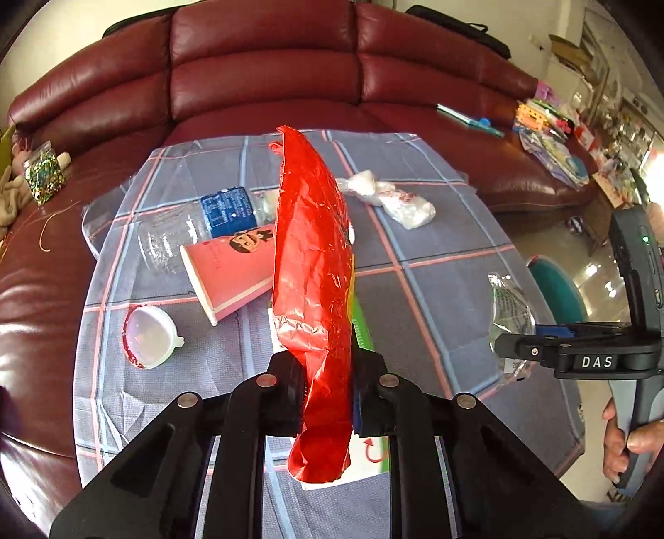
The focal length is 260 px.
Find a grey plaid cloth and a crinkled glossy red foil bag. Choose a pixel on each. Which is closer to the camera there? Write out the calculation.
Grey plaid cloth: pixel (423, 290), depth ≈ 25.4 cm
Crinkled glossy red foil bag: pixel (314, 270), depth ≈ 8.8 cm
Depths: 8.8 < 25.4
Closer to the camera: crinkled glossy red foil bag
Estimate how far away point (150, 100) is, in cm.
57.9
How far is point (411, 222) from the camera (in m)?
0.291
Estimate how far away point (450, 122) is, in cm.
76.9
